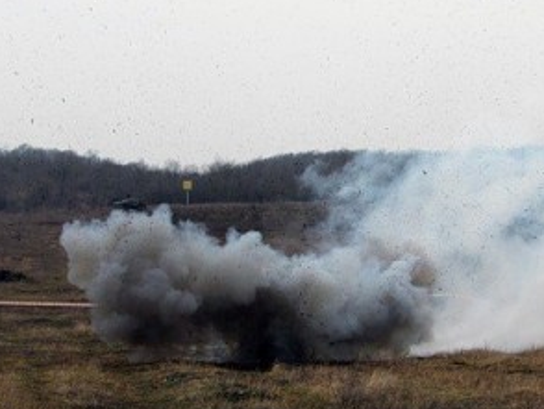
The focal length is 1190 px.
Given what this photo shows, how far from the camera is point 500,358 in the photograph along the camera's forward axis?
25.9 meters

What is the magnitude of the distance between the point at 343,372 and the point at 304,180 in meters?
15.1

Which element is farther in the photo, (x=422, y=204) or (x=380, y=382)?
(x=422, y=204)

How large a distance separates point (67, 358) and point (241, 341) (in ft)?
13.1

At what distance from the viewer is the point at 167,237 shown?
2672cm

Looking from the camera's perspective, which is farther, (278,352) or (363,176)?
(363,176)

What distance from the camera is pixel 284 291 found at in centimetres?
2711

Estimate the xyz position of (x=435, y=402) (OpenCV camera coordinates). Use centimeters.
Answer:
(258, 313, 1867)

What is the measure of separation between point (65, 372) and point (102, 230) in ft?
12.9

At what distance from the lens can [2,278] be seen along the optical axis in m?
50.4

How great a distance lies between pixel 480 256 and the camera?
35390mm

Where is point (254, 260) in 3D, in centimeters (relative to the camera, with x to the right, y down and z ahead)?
(-39, 125, 2704)

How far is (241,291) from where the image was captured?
88.0 feet

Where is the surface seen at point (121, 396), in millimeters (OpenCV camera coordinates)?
(-2634, 3381, 21202)

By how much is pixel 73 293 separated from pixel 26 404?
26.1m

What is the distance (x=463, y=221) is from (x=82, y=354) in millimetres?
12757

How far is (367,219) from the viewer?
35.9 metres

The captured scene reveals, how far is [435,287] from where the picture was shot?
3459 centimetres

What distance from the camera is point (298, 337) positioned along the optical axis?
27423 mm

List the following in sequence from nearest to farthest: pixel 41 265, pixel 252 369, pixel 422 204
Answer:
pixel 252 369
pixel 422 204
pixel 41 265

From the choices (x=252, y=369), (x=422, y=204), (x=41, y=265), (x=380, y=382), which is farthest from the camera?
(x=41, y=265)

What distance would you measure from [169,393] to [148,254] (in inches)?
222

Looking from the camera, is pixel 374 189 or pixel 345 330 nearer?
pixel 345 330
